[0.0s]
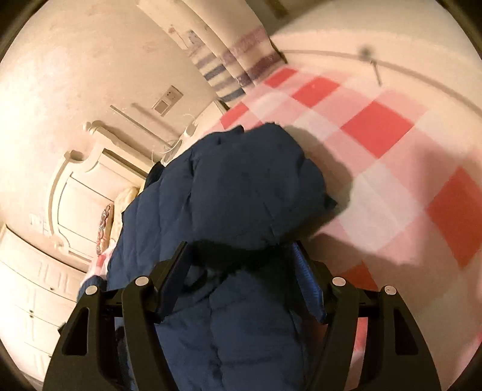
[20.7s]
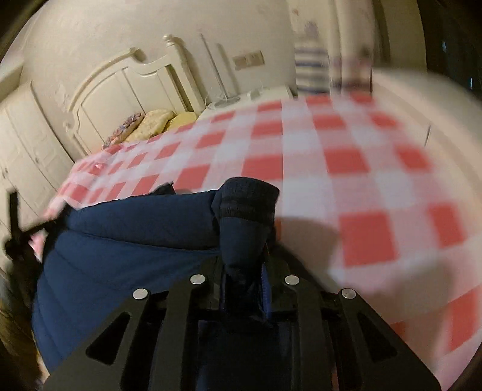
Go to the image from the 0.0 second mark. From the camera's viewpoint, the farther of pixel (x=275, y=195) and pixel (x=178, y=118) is pixel (x=178, y=118).
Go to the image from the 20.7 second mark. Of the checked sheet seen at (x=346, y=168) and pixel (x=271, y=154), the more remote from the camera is pixel (x=271, y=154).
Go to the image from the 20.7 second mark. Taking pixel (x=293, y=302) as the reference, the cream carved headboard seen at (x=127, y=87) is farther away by 81.8 centimeters.
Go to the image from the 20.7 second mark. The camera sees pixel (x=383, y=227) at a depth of 13.4 centimeters.
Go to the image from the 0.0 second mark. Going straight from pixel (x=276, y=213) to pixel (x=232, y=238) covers 3.4 centimeters.
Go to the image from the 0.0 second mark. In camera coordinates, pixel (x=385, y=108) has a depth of 12.6 centimeters.
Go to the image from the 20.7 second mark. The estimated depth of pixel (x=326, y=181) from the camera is 19.4 centimeters.
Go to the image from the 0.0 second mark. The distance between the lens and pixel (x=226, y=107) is 78.5 centimeters.
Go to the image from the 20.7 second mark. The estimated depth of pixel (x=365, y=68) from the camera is 26.4 centimeters.
